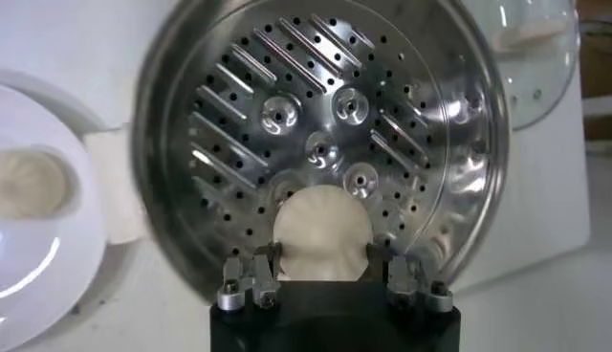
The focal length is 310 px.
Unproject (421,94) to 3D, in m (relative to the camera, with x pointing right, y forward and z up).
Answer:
(0.116, 0.325, 0.086)

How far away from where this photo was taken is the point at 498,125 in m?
0.27

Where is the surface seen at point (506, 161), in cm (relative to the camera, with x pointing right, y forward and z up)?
(17.2, 27.1, 1.4)

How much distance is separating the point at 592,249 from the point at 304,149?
0.65 meters

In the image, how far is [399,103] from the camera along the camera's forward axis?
320 mm

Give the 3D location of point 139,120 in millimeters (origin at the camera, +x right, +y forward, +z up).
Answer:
(-112, 204, 38)

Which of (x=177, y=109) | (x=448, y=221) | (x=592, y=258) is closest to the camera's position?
(x=177, y=109)

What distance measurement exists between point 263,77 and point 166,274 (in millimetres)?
300

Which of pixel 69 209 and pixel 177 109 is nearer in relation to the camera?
pixel 177 109

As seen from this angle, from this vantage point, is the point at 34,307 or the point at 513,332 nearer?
the point at 34,307

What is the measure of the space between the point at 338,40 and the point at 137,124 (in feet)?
0.64

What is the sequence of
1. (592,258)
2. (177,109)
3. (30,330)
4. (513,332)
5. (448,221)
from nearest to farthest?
(177,109) → (448,221) → (30,330) → (513,332) → (592,258)

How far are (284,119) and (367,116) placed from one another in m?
0.08

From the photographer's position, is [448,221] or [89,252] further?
[89,252]

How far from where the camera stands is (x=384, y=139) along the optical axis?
1.044ft

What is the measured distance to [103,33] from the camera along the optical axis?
37.8 cm

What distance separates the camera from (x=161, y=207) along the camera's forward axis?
22.4 centimetres

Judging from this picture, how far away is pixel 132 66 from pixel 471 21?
1.246 ft

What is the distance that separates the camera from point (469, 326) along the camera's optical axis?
49.6 cm

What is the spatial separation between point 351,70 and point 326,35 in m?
0.04

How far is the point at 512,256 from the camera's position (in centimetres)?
56.9

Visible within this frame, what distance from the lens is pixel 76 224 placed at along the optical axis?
377 millimetres

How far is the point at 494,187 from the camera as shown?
0.28 meters
